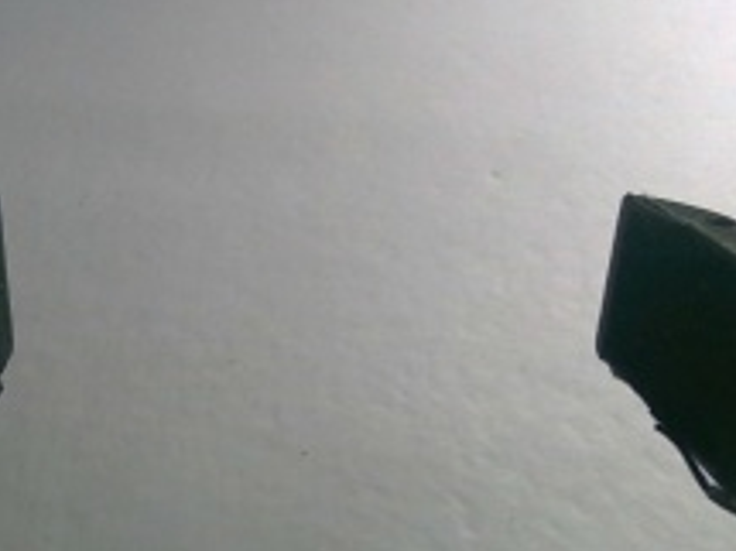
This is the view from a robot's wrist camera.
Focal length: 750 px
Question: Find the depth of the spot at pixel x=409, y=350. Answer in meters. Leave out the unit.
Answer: 0.139

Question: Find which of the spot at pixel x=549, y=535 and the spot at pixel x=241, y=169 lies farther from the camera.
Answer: spot at pixel x=241, y=169

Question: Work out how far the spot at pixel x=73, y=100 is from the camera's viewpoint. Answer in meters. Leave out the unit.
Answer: 0.150

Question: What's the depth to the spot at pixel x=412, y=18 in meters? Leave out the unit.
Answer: 0.187

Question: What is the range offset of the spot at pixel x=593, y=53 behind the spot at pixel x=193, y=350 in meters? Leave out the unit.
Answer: 0.066

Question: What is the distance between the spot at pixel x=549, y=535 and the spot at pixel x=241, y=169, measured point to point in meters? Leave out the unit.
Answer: 0.086

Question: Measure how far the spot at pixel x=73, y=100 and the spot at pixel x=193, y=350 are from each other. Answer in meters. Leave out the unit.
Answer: 0.064

